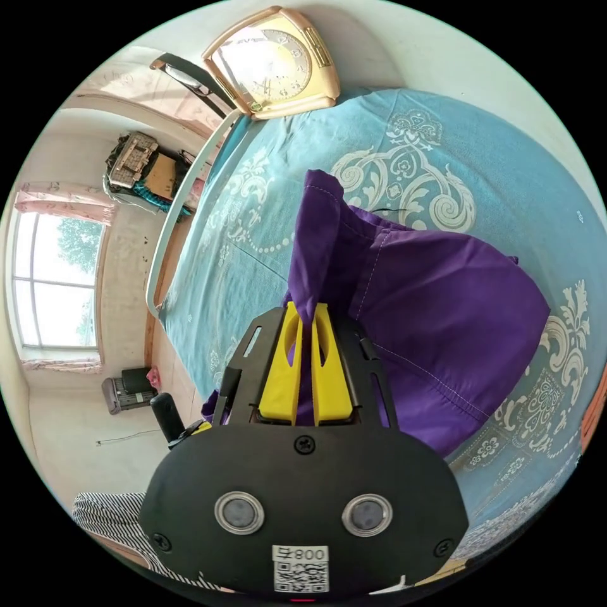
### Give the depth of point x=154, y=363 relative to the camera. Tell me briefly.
Looking through the camera, point x=154, y=363 is about 8.9 feet away.

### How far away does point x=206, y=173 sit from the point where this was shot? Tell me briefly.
The camera sees point x=206, y=173 at a depth of 4.9 feet.

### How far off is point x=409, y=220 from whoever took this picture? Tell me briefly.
From the lens, point x=409, y=220 is about 0.8 feet away.

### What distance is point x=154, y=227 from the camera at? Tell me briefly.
In camera coordinates, point x=154, y=227 has a depth of 6.8 feet.

